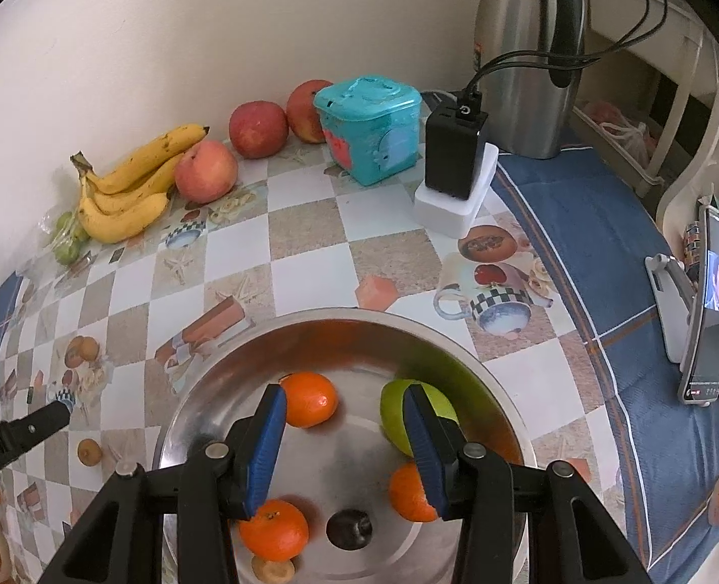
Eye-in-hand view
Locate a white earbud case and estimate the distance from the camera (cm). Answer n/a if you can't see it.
n/a
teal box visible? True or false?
True
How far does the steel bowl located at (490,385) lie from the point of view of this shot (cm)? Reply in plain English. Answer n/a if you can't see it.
Maybe 15.5 cm.
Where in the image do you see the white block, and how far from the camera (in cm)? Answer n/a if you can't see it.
(441,210), 23.2 cm
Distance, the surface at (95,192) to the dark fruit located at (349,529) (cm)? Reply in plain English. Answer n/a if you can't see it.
Approximately 49.2 cm.
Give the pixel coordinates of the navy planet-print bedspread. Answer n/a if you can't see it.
n/a
